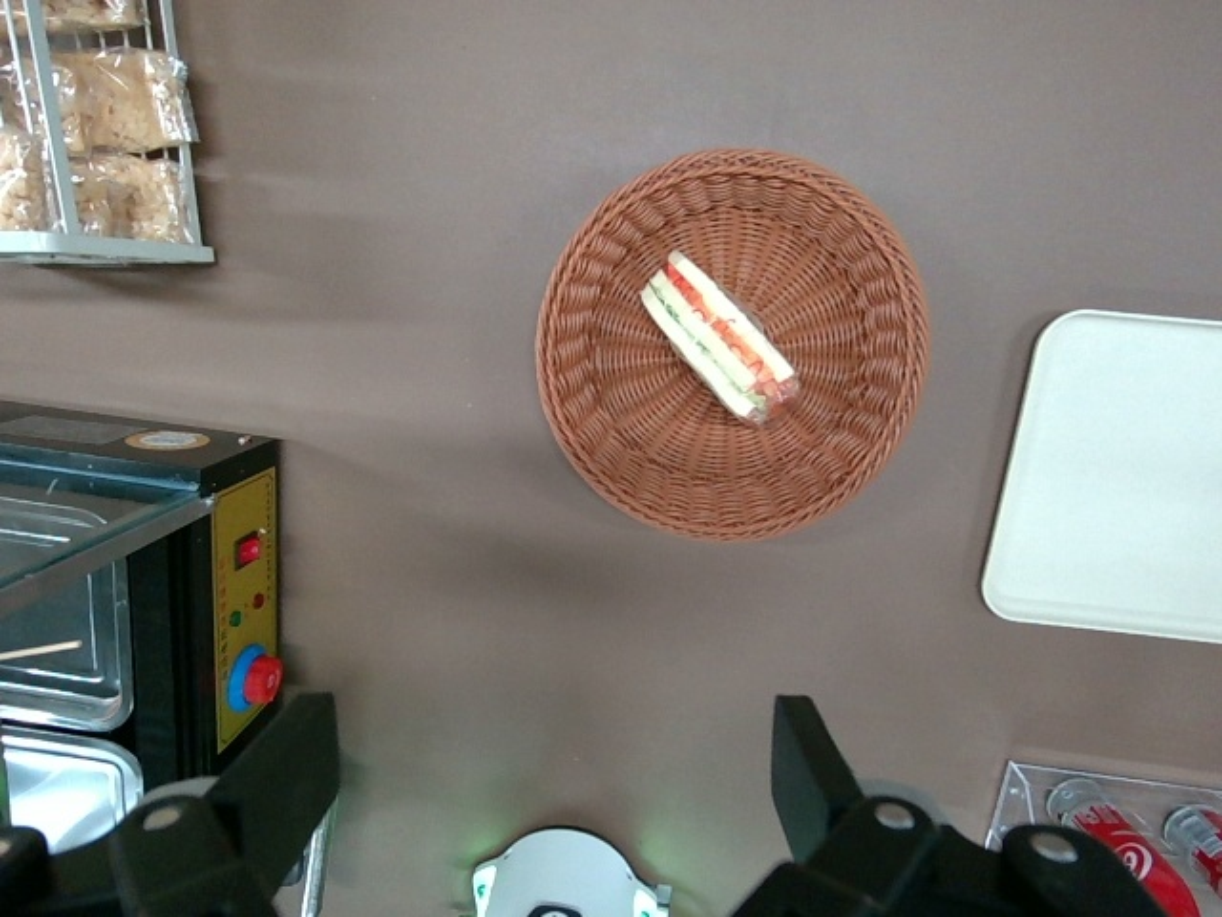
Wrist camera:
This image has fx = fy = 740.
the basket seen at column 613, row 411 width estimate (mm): 290
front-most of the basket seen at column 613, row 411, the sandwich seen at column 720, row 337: sandwich
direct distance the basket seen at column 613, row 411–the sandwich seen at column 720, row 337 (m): 0.14
